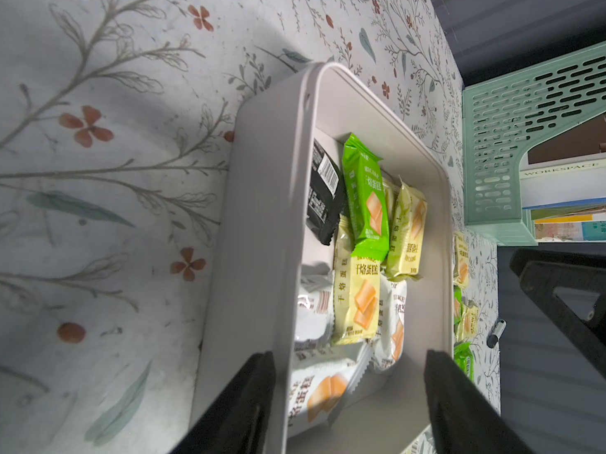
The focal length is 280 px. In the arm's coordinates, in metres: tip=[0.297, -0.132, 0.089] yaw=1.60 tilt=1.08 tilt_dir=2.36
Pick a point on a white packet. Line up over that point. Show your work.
White packet: at (389, 341)
Going straight down, the gripper lands at: (227, 335)
Error right in the image ≈ 0.127 m
Error up in the image ≈ -0.024 m
Image right, in the arm's axes = (cos(yaw), sin(yaw)) = (cos(1.60), sin(1.60)) = (-0.029, 1.000)
Image up, in the arm's axes = (-sin(yaw), cos(yaw)) = (-1.000, -0.029)
Move = error right × image right + error up × image up = 0.127 × (-0.029, 1.000) + (-0.024) × (-1.000, -0.029) = (0.020, 0.128) m
Target = tip + move = (0.297, -0.132) + (0.020, 0.128) = (0.317, -0.004) m
Length of the move = √(0.020² + 0.128²) = 0.130 m
Already lined up (within 0.02 m)? 0.130 ≥ 0.02, so no
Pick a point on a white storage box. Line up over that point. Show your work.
White storage box: at (254, 332)
Going straight down, the gripper lands at: (227, 335)
Error right in the image ≈ -0.012 m (as if seen from straight overhead; perspective puts the point's pixel right of the landing spot)
Error up in the image ≈ 0.008 m
Image right, in the arm's axes = (cos(yaw), sin(yaw)) = (cos(1.60), sin(1.60)) = (-0.029, 1.000)
Image up, in the arm's axes = (-sin(yaw), cos(yaw)) = (-1.000, -0.029)
Move = error right × image right + error up × image up = -0.012 × (-0.029, 1.000) + 0.008 × (-1.000, -0.029) = (-0.008, -0.012) m
Target = tip + move = (0.297, -0.132) + (-0.008, -0.012) = (0.289, -0.144) m
Length of the move = √((-0.008)² + (-0.012)²) = 0.014 m
Already lined up (within 0.02 m)? 0.014 < 0.02, so yes
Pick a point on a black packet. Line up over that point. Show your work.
Black packet: at (328, 186)
Going straight down, the gripper lands at: (227, 335)
Error right in the image ≈ 0.058 m
Error up in the image ≈ 0.082 m
Image right, in the arm's axes = (cos(yaw), sin(yaw)) = (cos(1.60), sin(1.60)) = (-0.029, 1.000)
Image up, in the arm's axes = (-sin(yaw), cos(yaw)) = (-1.000, -0.029)
Move = error right × image right + error up × image up = 0.058 × (-0.029, 1.000) + 0.082 × (-1.000, -0.029) = (-0.084, 0.056) m
Target = tip + move = (0.297, -0.132) + (-0.084, 0.056) = (0.213, -0.076) m
Length of the move = √((-0.084)² + 0.056²) = 0.101 m
Already lined up (within 0.02 m)? 0.101 ≥ 0.02, so no
